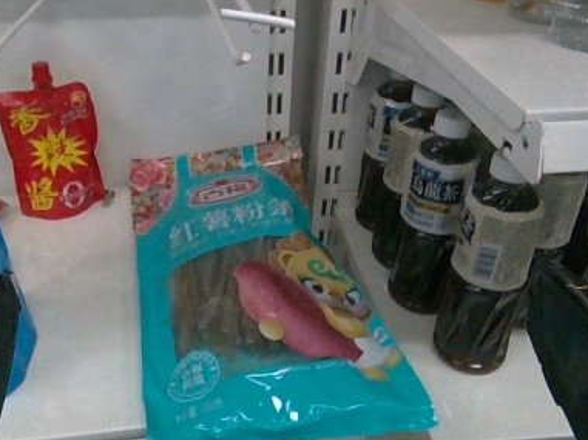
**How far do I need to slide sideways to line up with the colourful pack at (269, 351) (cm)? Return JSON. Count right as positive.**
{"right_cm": 3.7}

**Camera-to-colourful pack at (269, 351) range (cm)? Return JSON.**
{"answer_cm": 46.6}

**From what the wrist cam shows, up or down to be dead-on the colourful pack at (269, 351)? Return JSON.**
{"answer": "down"}

